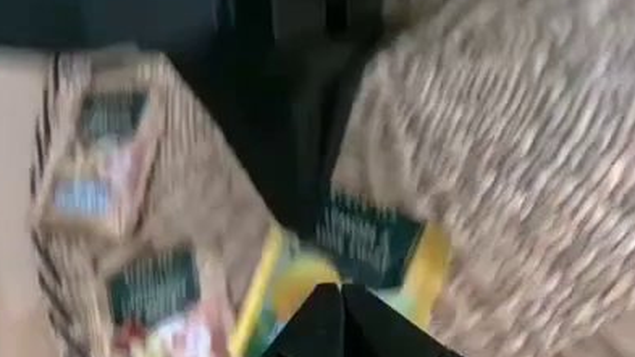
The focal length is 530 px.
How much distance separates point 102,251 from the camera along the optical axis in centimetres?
23.4

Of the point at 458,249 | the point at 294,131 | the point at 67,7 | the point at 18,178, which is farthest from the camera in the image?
the point at 18,178

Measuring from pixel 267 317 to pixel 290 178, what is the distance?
60 mm

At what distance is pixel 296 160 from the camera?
166mm

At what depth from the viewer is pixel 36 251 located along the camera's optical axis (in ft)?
0.83

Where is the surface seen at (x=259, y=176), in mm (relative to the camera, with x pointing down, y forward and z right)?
(0, 174, -19)

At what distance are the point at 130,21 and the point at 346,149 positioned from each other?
13.0 cm

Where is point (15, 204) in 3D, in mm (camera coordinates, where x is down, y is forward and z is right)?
(14, 274, -162)

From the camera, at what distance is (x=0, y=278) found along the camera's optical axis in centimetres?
26.0

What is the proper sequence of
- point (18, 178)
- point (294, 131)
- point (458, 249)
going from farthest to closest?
point (18, 178) → point (458, 249) → point (294, 131)

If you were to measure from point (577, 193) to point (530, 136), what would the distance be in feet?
0.09

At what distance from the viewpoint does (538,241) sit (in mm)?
178

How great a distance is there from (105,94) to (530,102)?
0.647 ft

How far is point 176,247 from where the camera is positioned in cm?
22.3

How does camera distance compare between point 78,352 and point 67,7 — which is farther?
point 78,352

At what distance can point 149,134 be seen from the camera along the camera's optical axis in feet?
0.80

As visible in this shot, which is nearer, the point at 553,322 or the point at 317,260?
the point at 553,322

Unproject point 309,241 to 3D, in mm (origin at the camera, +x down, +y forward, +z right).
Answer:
(25, 203, -3)

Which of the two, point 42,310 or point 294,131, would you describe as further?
point 42,310

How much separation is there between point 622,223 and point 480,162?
0.05 meters

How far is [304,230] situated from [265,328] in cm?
4.2

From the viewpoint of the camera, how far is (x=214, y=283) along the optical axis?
210 millimetres

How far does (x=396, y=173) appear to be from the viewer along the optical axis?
0.670 ft
